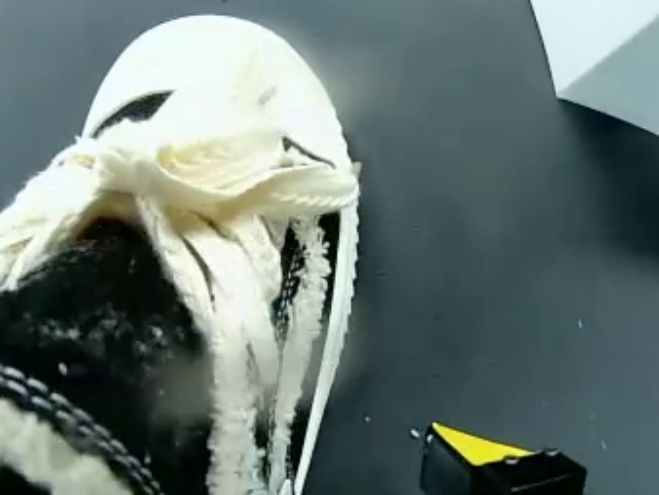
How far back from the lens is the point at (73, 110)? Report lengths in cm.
Approx. 15.5 cm
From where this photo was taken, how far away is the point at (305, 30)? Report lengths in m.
Approx. 0.169 m
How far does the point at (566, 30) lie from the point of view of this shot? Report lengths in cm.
Approx. 16.1 cm
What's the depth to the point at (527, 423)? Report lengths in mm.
Approx. 158 mm
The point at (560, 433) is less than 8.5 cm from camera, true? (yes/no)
No
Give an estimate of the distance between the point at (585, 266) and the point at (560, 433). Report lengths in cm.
Approx. 8.0 cm
